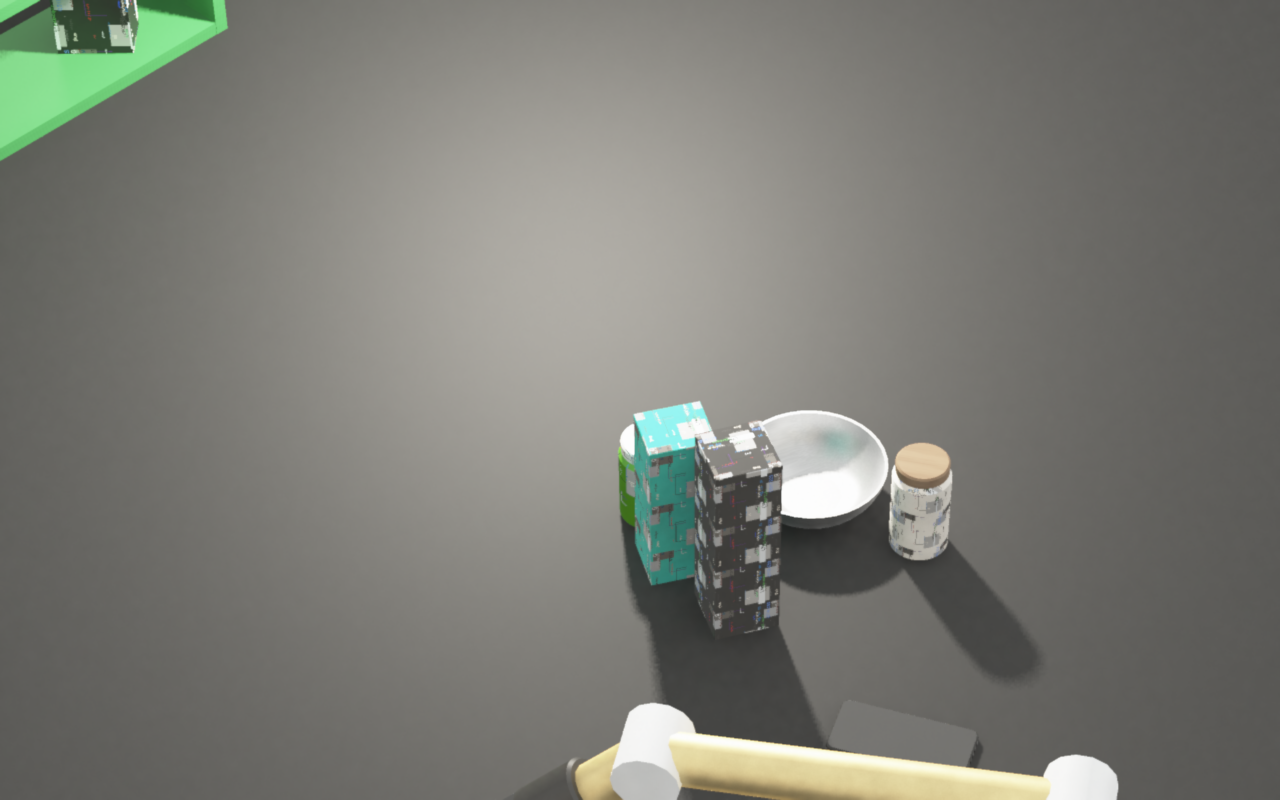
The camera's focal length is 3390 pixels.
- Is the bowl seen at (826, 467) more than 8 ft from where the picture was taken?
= yes
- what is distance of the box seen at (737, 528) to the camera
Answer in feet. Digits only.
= 11.2
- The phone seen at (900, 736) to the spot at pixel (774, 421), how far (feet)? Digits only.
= 1.4
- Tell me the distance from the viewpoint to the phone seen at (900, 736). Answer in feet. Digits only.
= 11.2
